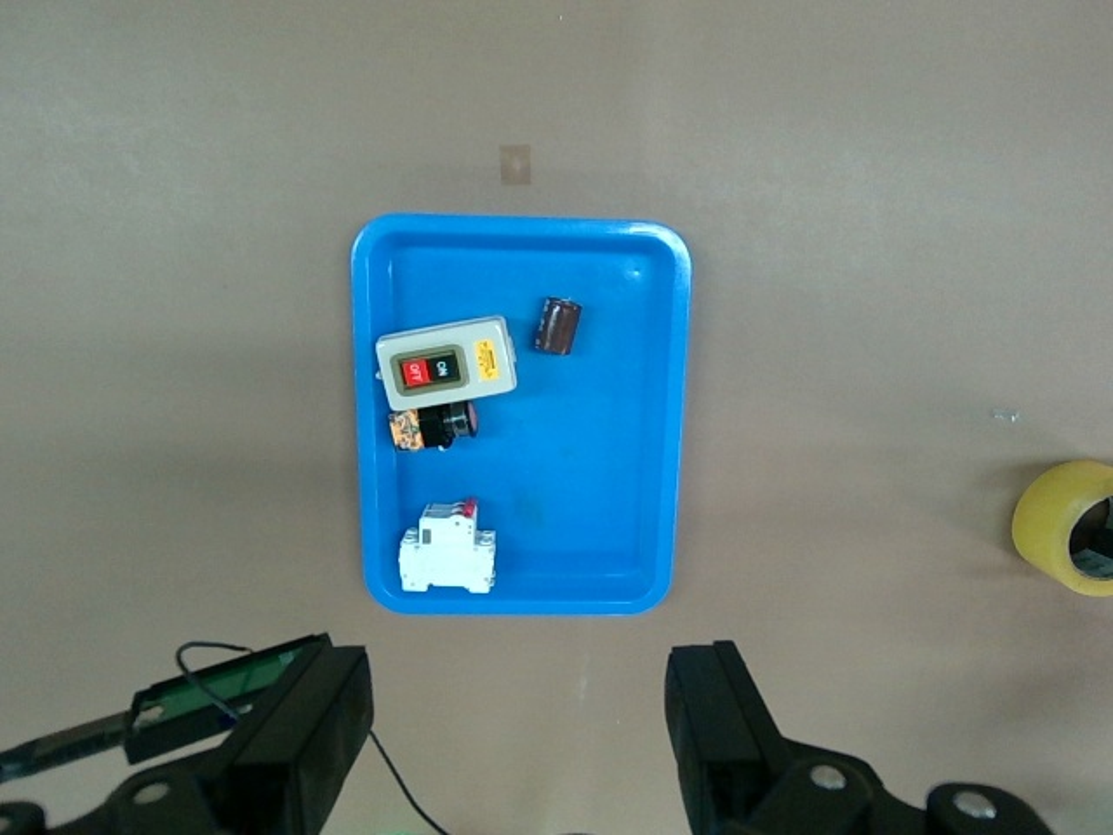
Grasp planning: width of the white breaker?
7.8 cm
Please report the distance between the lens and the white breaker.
56.1 cm
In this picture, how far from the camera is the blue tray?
58.1 cm
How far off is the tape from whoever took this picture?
57.1 cm
